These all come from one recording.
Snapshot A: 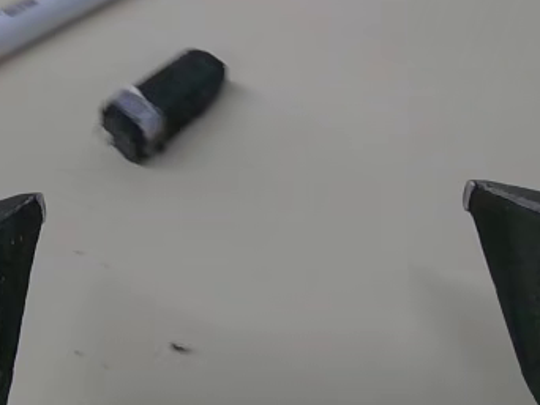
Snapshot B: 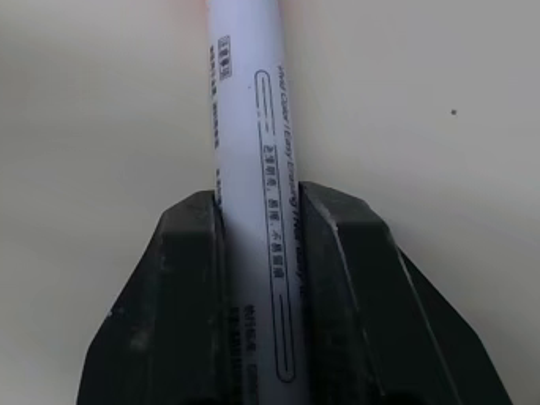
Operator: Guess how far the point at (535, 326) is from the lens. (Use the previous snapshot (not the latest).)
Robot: 9.0 cm
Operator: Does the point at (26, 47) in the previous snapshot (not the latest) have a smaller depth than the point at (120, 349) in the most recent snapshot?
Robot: no
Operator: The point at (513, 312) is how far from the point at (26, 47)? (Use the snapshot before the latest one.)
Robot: 17.0 cm
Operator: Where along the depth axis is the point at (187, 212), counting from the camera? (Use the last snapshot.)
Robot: 8.5 cm
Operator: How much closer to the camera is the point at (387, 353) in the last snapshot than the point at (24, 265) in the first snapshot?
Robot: 2.6 cm
